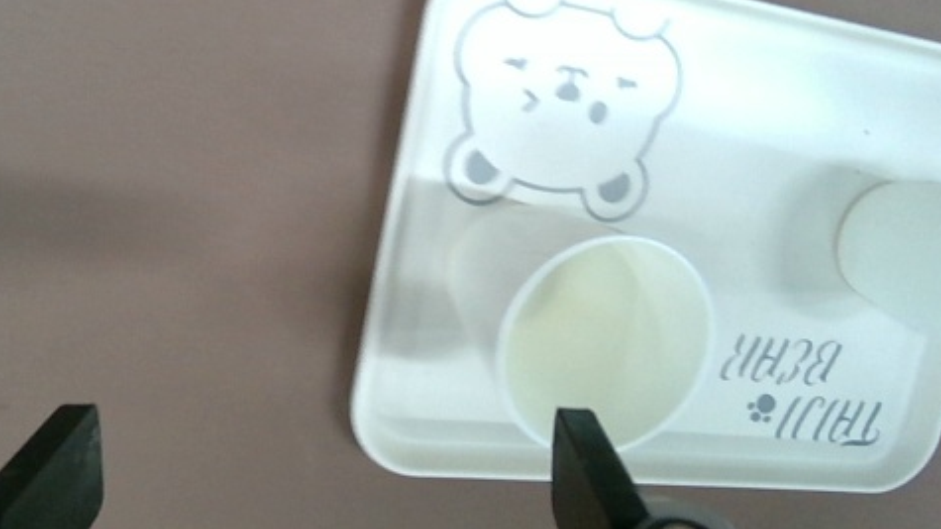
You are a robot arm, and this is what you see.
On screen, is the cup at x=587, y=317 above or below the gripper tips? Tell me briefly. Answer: In the camera image, the cup at x=587, y=317 is above the gripper tips.
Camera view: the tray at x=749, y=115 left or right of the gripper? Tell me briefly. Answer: Right, I think.
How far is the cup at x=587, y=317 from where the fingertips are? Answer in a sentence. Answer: The fingertips are 19.8 cm from the cup at x=587, y=317.
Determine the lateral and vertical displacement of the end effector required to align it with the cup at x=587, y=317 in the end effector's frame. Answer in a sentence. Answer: Aligning the claw with the cup at x=587, y=317 in the gripper's own frame takes 10.3 cm to the right and 2.2 cm down.
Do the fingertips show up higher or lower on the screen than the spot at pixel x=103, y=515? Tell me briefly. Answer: The fingertips are higher in the picture.
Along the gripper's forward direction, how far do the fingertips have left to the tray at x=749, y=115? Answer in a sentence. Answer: I'd say 17.8 cm.
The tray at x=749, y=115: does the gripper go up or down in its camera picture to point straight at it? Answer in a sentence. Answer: It has to go up to point at the tray at x=749, y=115.
